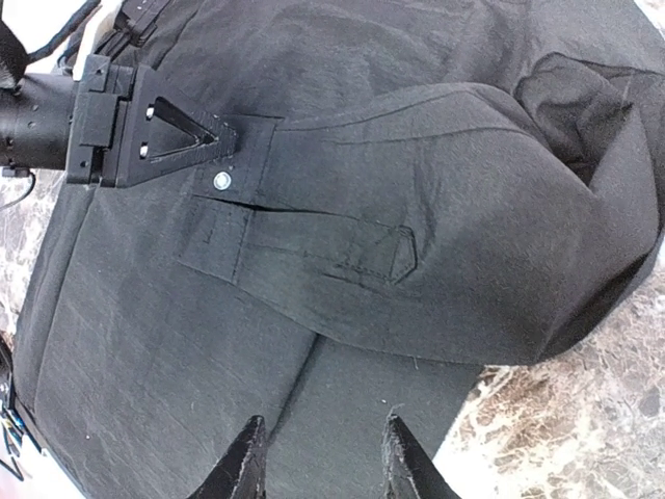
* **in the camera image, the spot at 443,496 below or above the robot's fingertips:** below
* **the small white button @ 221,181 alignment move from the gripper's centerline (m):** left by 0.071, up by 0.028
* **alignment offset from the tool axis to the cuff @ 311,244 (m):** left by 0.008, up by 0.002
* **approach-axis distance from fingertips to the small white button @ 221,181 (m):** 0.170
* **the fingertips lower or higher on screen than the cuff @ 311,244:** lower
